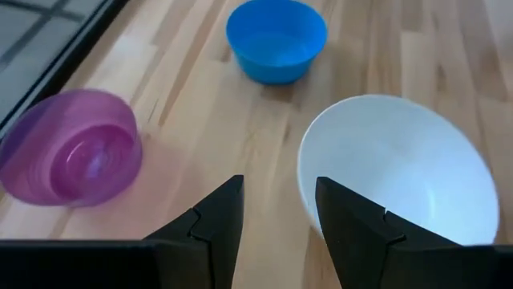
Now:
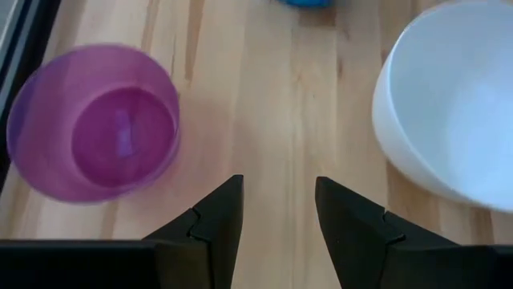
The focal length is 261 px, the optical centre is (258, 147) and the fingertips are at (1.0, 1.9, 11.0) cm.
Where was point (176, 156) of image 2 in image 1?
[132, 183]
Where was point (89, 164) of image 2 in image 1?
[60, 179]
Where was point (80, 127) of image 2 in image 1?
[65, 148]
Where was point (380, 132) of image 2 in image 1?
[301, 190]
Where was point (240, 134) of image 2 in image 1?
[190, 174]
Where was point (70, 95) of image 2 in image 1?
[67, 122]
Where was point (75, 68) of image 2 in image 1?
[75, 103]
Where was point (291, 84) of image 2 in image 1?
[243, 141]
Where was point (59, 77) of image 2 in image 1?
[63, 108]
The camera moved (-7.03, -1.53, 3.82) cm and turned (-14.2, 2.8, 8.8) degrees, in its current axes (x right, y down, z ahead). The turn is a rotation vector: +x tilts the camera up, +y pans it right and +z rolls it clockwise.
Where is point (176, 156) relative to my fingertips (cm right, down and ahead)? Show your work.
In image 1: (132, 183)
Lens distortion: small
Without the rotation = (132, 183) rotated by (14.2, -2.8, -8.8) degrees = (120, 138)
Disparity in x = 120 - 176 = -56 px
Pixels from centre = 120 - 258 = -138 px
Depth = (focal length * move right - pixels from centre * move ahead) / disparity = (261 * (-7.03) - (-138) * 3.82) / (-56) = (-1834.83 - (-527.16)) / (-56) = -1307.67 / (-56) = 23.4 cm
Right of the camera = (x - centre x) * depth / focal length = (176 - 258) * 23.4 / 261 = -7.4 cm
Down from the camera = (y - centre y) * depth / focal length = (156 - 147) * 23.4 / 261 = 0.8 cm
From the fingertips = (right, down, depth) - fingertips = (-7.4, 0.8, 23.4) - (1.0, 1.9, 11.0) = (-8.4, -1.1, 12.4) cm
If I closed now, would that point be between the fingertips? no
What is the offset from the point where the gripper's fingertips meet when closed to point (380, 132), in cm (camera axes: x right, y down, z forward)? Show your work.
In image 1: (301, 190)
Lens distortion: small
Without the rotation = (301, 190) rotated by (14.2, -2.8, -8.8) degrees = (289, 119)
Disparity in x = 289 - 380 = -91 px
Pixels from centre = 289 - 258 = 31 px
Depth = (focal length * move right - pixels from centre * move ahead) / disparity = (261 * (-7.03) - 31 * 3.82) / (-91) = (-1834.83 - 118.42) / (-91) = -1953.25 / (-91) = 21.5 cm
Right of the camera = (x - centre x) * depth / focal length = (380 - 258) * 21.5 / 261 = 10.0 cm
Down from the camera = (y - centre y) * depth / focal length = (132 - 147) * 21.5 / 261 = -1.2 cm
From the fingertips = (right, down, depth) - fingertips = (10.0, -1.2, 21.5) - (1.0, 1.9, 11.0) = (9.0, -3.1, 10.5) cm
If I closed now, would that point be between the fingertips? no
